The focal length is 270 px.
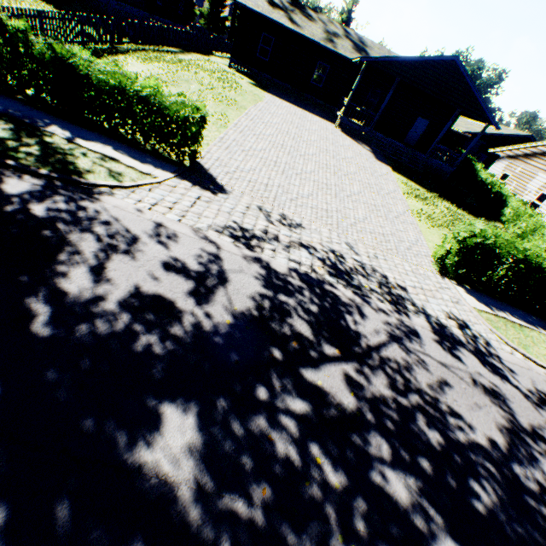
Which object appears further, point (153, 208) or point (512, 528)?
point (153, 208)

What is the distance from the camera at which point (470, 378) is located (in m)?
6.24

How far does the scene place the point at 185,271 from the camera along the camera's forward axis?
543cm

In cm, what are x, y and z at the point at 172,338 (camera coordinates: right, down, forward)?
(-156, 102, 425)

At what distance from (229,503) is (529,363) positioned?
29.7 ft

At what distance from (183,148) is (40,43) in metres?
4.33

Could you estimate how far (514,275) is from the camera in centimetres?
974

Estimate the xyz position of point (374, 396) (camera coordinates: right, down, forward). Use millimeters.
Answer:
(1801, 2196, 4863)

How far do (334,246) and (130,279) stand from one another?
596 cm

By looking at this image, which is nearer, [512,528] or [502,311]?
[512,528]

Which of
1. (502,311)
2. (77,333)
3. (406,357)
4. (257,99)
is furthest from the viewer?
(257,99)

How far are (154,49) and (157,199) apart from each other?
1795cm

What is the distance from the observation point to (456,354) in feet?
22.1

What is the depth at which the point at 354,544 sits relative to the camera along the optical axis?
3.17m

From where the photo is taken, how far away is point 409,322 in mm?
7004

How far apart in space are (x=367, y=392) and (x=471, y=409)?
2.48 m

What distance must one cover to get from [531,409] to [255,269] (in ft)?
23.1

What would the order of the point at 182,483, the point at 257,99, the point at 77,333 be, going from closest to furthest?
the point at 182,483 < the point at 77,333 < the point at 257,99

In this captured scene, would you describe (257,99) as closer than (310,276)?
No

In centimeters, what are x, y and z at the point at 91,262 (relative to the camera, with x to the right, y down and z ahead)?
(-316, -19, 476)

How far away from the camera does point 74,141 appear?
295 inches

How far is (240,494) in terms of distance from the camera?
312cm

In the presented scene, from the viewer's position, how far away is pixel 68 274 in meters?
4.42
